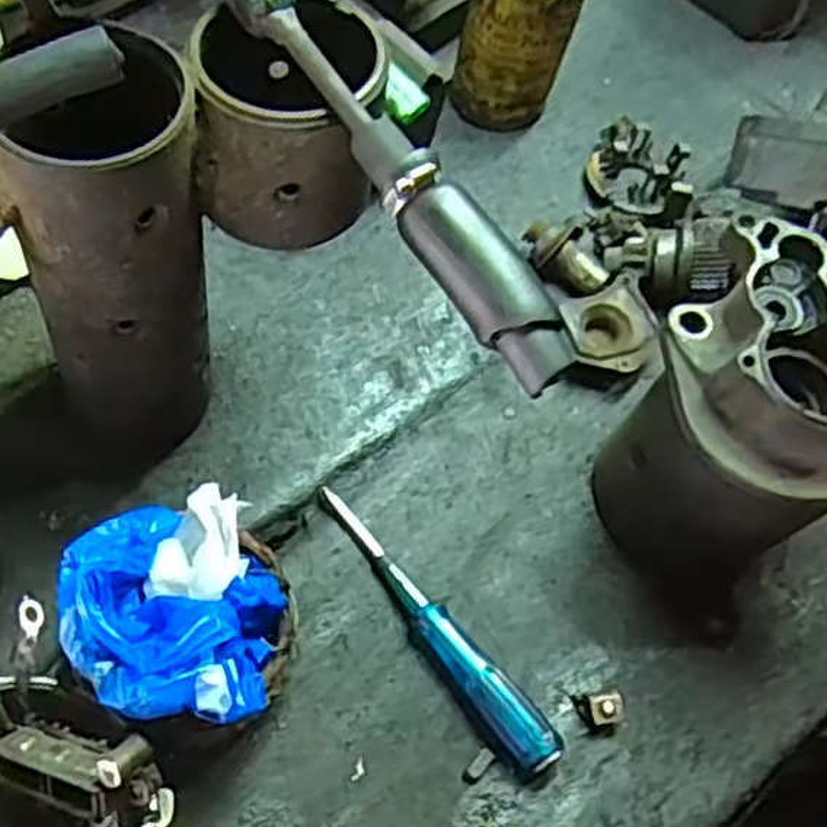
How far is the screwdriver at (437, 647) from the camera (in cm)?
52.5
